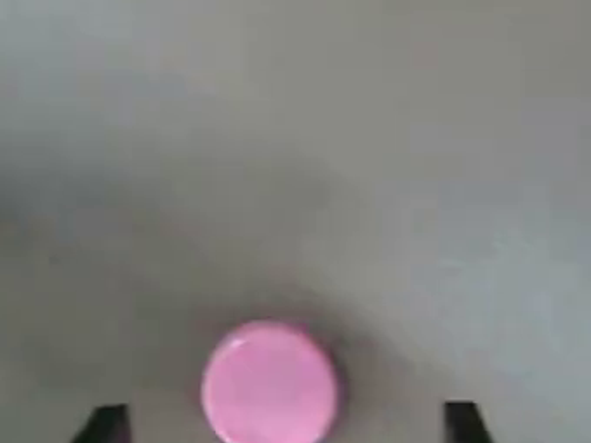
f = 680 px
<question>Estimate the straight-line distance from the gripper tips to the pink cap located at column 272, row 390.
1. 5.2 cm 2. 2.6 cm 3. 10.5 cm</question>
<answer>1</answer>
